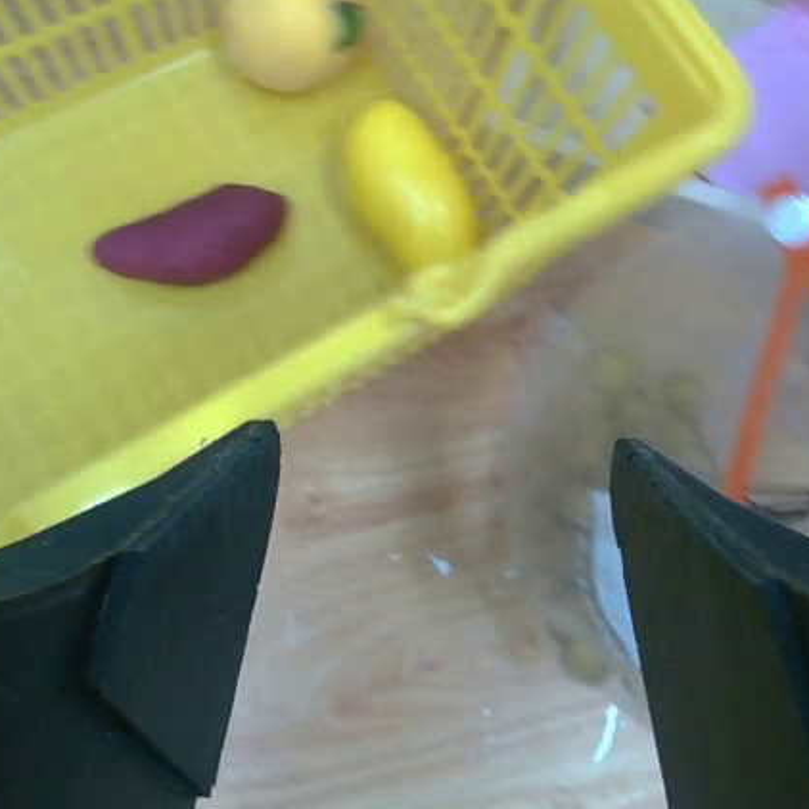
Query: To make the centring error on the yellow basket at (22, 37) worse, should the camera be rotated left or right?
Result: right
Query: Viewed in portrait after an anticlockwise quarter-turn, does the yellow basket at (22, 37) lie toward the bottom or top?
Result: bottom
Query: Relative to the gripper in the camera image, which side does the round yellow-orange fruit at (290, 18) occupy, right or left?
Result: left
